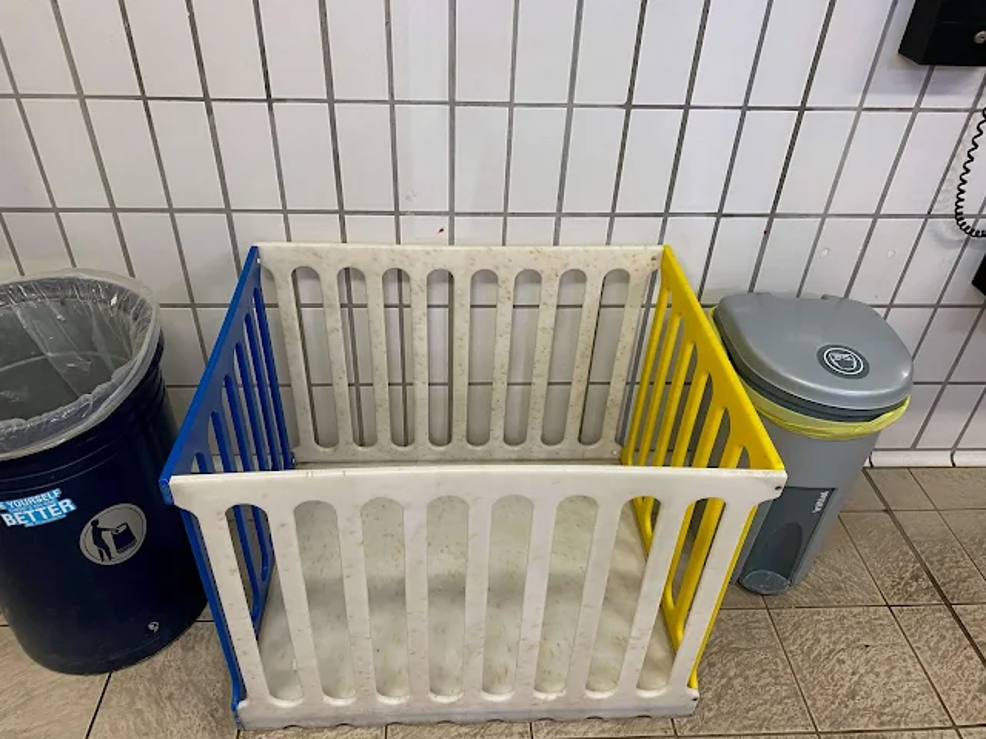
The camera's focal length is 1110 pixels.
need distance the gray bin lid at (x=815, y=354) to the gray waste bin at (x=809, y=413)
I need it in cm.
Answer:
12 centimetres
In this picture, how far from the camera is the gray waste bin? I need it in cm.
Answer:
205 centimetres
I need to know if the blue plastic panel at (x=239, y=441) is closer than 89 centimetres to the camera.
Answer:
nope
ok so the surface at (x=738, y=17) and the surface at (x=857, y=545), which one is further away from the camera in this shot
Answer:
the surface at (x=857, y=545)
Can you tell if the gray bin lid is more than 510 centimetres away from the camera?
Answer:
nope
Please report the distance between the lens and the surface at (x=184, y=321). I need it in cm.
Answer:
231 centimetres
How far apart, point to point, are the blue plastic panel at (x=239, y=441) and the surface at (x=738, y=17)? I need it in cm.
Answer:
120 centimetres
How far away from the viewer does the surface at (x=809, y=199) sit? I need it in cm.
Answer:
223 centimetres
